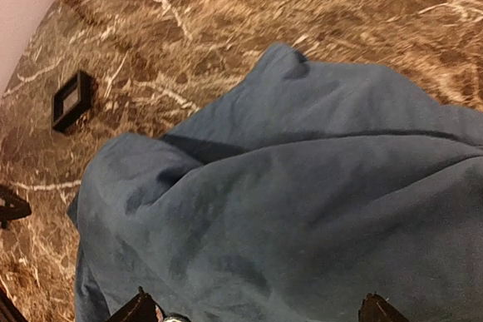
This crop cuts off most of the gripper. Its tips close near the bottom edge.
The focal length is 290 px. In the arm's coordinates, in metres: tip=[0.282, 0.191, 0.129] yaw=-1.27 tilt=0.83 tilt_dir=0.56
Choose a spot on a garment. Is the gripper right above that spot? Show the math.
Garment: at (357, 161)
Spot straight below the gripper: (294, 291)
Offset right in the image ≈ 0.044 m
Offset up in the image ≈ 0.078 m
Image right, in the arm's axes = (cos(yaw), sin(yaw)) = (cos(-1.27), sin(-1.27)) = (0.296, -0.955)
Image up, in the arm's axes = (-sin(yaw), cos(yaw)) = (0.955, 0.296)
Move = offset right · image right + offset up · image up = 0.044 · (0.296, -0.955) + 0.078 · (0.955, 0.296) = (0.088, -0.019) m
New position = tip + move = (0.282, 0.191) + (0.088, -0.019) = (0.370, 0.172) m
Distance to move = √(0.088² + (-0.019)²) = 0.090 m
Lined up (within 0.02 m)? 0.090 ≥ 0.02, so no
